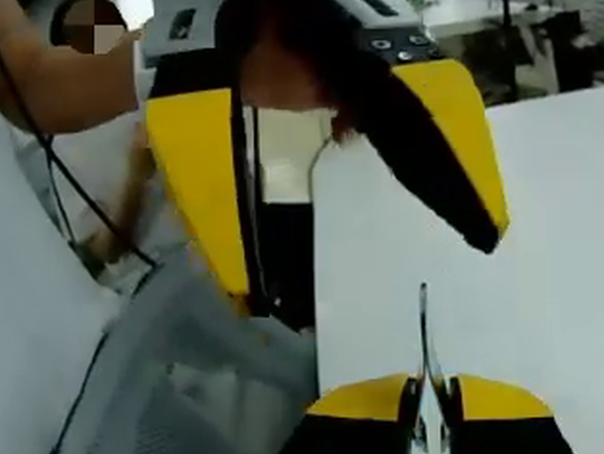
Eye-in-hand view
From where the picture was taken, the spot at (558, 406) is about 23.3 cm away.
The distance between the lens and the spot at (401, 295) is 38.9 cm.
The camera depth at the spot at (539, 27) is 177.7 cm.
The distance of the spot at (416, 283) from the spot at (549, 210) is about 18.6 cm.
Comparing the spot at (558, 83) with the spot at (549, 210), the nearer to the camera is the spot at (549, 210).
Checking the spot at (416, 283) against the spot at (202, 122), the farther from the camera turns out to be the spot at (416, 283).
